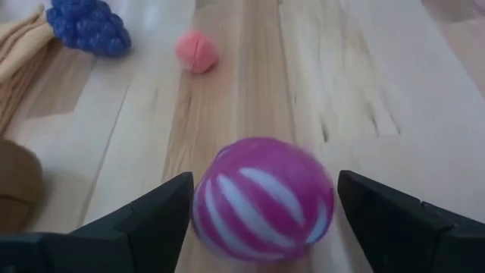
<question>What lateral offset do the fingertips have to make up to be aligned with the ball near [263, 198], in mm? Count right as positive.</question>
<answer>-4</answer>
